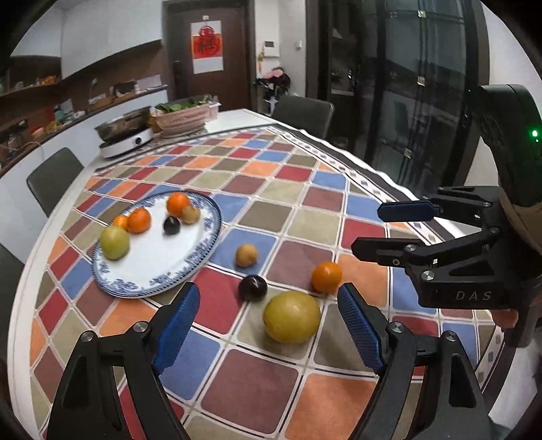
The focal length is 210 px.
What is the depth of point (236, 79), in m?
1.92
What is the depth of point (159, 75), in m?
1.39
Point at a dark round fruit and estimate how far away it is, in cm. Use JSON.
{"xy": [253, 286], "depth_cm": 19.5}
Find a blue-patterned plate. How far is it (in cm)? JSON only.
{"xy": [159, 260], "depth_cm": 24.4}
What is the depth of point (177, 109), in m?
0.71
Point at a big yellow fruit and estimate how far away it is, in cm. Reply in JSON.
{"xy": [292, 316], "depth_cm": 15.0}
